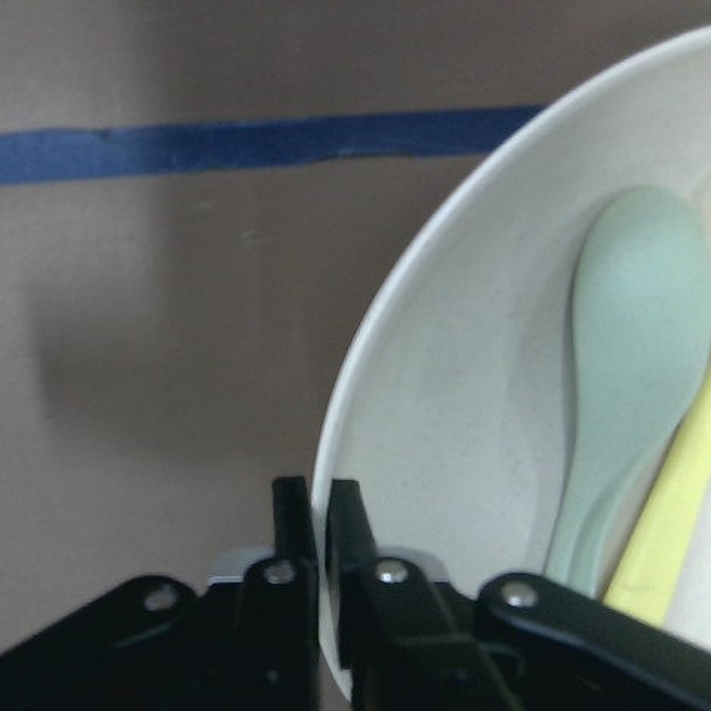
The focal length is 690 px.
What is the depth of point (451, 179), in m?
0.16
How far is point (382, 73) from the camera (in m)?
0.15
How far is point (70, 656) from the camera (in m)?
0.09
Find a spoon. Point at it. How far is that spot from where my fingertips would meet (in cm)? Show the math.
Where the fingertips would meet: at (318, 520), depth ≈ 15.9 cm
Spoon: at (643, 289), depth ≈ 15.8 cm
Ahead = object depth - fingertip depth = 15.8 - 15.9 = -0.1 cm
Right of the fingertips ≈ 7.4 cm
Down from the fingertips ≈ -5.3 cm
Total distance = √(ahead² + right² + down²) = √((-0.1)² + 7.4² + (-5.3)²) = 9.1 cm
